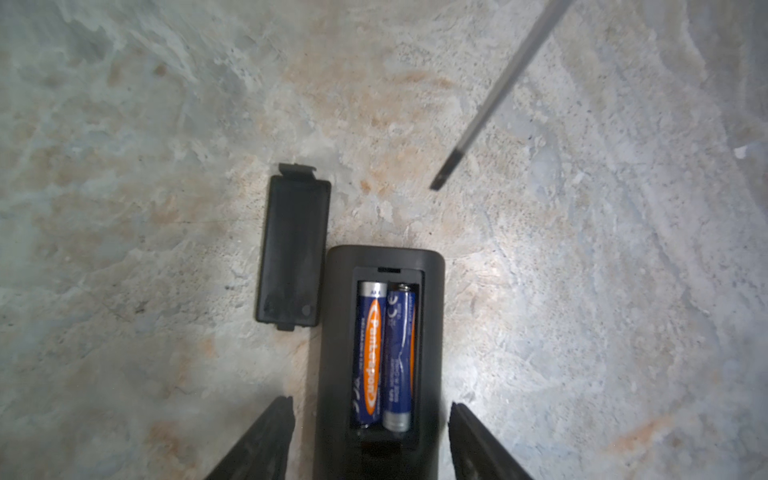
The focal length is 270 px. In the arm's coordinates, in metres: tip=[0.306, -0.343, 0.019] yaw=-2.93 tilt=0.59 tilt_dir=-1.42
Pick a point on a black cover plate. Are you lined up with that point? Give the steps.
Black cover plate: pixel (295, 253)
Going straight down, the gripper lands at: (368, 410)
Gap right in the picture ≈ -0.028 m
Gap up in the picture ≈ 0.053 m
Picture right, in the arm's axes = (cos(yaw), sin(yaw)) = (cos(-2.93), sin(-2.93)) = (-0.978, -0.210)
Picture up, in the arm's axes = (-sin(yaw), cos(yaw)) = (0.210, -0.978)
Move = gap right · picture right + gap up · picture up = -0.028 · (-0.978, -0.210) + 0.053 · (0.210, -0.978) = (0.039, -0.046) m
Goal = tip + move = (0.306, -0.343) + (0.039, -0.046) = (0.345, -0.389) m
Distance to move = √(0.039² + (-0.046)²) = 0.060 m
Lined up (within 0.02 m)? 0.060 ≥ 0.02, so no
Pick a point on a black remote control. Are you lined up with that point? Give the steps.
Black remote control: pixel (337, 333)
Going straight down, the gripper lands at: (368, 410)
Gap right in the picture ≈ -0.011 m
Gap up in the picture ≈ 0.026 m
Picture right, in the arm's axes = (cos(yaw), sin(yaw)) = (cos(-2.93), sin(-2.93)) = (-0.978, -0.210)
Picture up, in the arm's axes = (-sin(yaw), cos(yaw)) = (0.210, -0.978)
Move = gap right · picture right + gap up · picture up = -0.011 · (-0.978, -0.210) + 0.026 · (0.210, -0.978) = (0.016, -0.023) m
Goal = tip + move = (0.306, -0.343) + (0.016, -0.023) = (0.322, -0.366) m
Distance to move = √(0.016² + (-0.023)²) = 0.028 m
Lined up (within 0.02 m)? 0.028 ≥ 0.02, so no
